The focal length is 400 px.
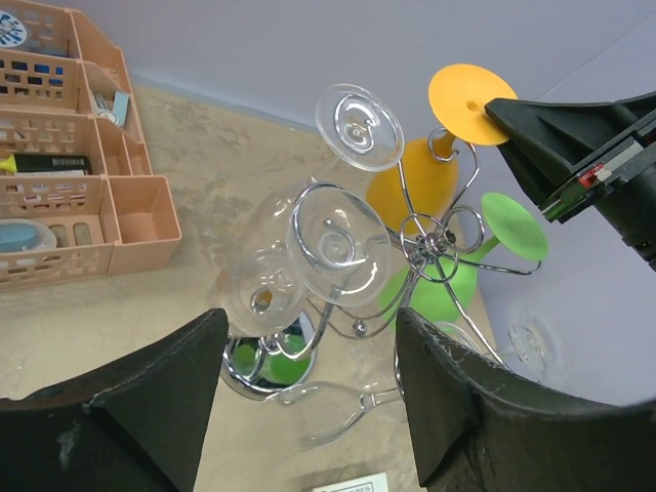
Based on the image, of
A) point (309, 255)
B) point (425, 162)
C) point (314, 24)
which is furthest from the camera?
point (314, 24)

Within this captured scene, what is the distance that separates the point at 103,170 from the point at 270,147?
1.009 feet

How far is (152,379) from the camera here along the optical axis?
0.277ft

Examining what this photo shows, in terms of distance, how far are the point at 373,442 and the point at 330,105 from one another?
0.48 metres

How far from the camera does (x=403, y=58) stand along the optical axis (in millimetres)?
680

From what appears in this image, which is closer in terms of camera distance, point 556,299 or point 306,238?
point 306,238

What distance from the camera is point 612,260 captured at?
2.215ft

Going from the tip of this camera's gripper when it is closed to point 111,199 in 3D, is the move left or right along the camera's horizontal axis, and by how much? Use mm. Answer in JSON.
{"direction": "left", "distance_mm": 230}

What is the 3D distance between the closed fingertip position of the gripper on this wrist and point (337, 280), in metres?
0.07

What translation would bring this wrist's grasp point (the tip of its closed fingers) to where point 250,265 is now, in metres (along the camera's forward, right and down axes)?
(0.147, -0.053, -0.013)

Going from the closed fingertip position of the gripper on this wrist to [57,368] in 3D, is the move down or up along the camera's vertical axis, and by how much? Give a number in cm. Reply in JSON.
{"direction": "down", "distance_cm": 9.9}

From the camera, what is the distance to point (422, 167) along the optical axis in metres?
0.35

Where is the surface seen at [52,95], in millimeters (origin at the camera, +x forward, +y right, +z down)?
(496, -353, -193)

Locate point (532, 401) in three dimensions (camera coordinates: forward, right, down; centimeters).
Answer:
(6.5, 3.3, 2.5)

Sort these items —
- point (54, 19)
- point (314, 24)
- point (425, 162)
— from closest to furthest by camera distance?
point (425, 162), point (54, 19), point (314, 24)

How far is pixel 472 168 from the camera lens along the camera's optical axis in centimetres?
96.6

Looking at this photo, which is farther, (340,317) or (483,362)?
(340,317)

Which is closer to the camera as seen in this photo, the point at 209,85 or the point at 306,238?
the point at 306,238

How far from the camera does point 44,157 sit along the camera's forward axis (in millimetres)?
469

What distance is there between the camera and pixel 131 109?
0.53m

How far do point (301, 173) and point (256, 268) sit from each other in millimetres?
441

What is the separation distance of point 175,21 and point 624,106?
1.824ft

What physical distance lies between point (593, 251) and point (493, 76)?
540 millimetres

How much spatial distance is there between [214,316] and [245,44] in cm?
58.8

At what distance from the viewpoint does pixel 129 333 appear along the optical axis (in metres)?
0.46

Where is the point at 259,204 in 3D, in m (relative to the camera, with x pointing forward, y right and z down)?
(0.634, -0.116, -0.071)

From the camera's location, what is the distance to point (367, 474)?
0.54 m
